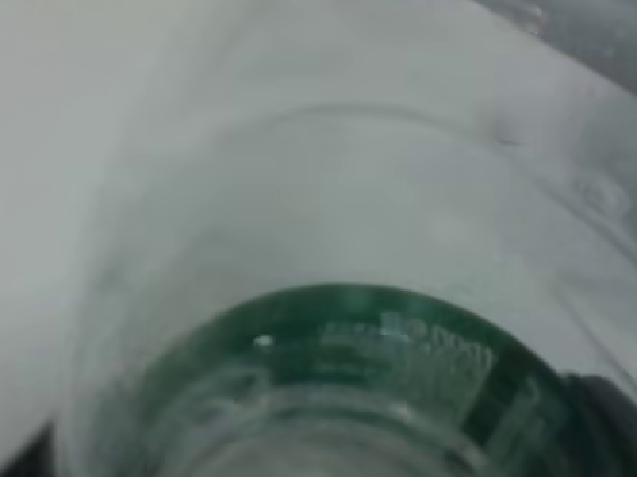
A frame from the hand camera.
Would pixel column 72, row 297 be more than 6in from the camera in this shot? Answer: yes
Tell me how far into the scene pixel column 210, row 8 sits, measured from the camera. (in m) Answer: about 0.30m
